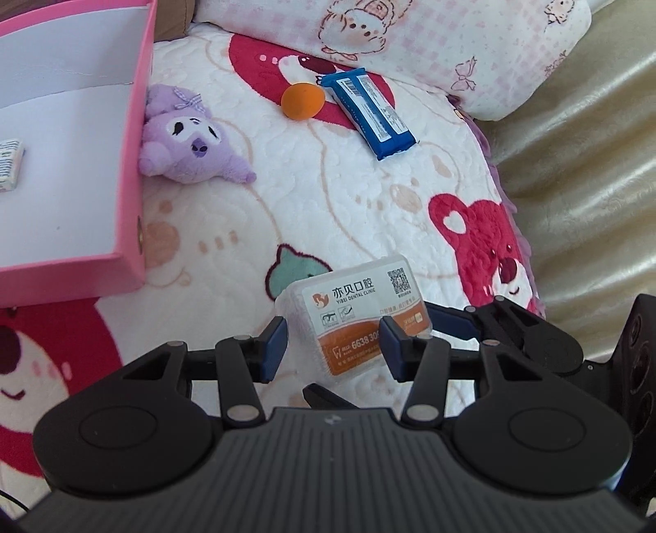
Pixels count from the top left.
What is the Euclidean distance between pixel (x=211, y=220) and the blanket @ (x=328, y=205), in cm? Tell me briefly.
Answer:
The real-world distance between pixel (x=211, y=220) and the blanket @ (x=328, y=205) is approximately 11 centimeters.
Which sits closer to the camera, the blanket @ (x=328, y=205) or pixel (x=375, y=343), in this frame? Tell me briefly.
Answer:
Measured from the camera, the closer of the blanket @ (x=328, y=205) and pixel (x=375, y=343) is pixel (x=375, y=343).
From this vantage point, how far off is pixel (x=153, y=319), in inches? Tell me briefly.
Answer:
Along the camera's viewing axis, pixel (x=153, y=319) is 8 inches out.
